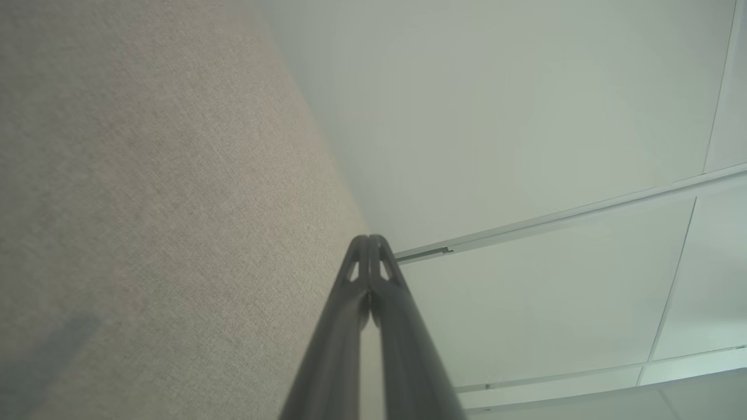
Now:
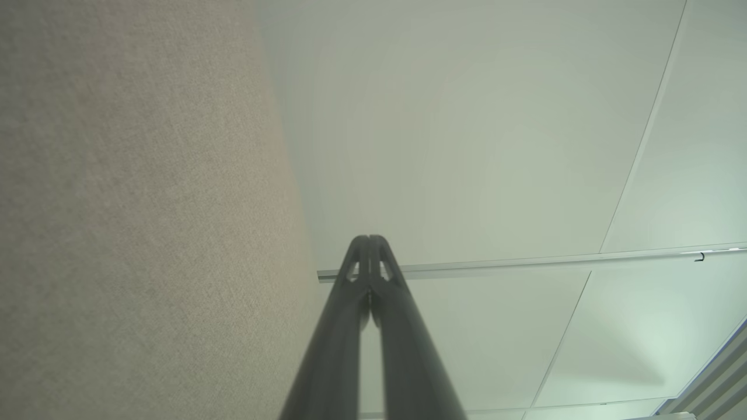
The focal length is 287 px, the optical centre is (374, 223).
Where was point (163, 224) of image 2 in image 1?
[224, 235]
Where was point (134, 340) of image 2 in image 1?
[222, 337]
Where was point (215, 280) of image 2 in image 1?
[282, 277]
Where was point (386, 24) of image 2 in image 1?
out of view
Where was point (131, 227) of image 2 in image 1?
[197, 242]
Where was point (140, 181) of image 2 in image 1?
[196, 202]
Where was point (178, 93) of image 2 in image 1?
[210, 117]
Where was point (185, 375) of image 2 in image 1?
[273, 363]
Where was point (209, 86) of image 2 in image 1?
[237, 104]
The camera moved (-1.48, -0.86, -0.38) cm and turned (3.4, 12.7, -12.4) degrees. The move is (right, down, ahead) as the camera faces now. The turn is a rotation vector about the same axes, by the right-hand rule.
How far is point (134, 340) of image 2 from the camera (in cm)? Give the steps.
Same point in image 1: (222, 337)
Lens distortion: too large to triangulate
Depth ≈ 15.0 cm
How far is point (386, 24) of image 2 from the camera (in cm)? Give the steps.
Same point in image 1: out of view, so can't triangulate
Depth ≈ 49.9 cm
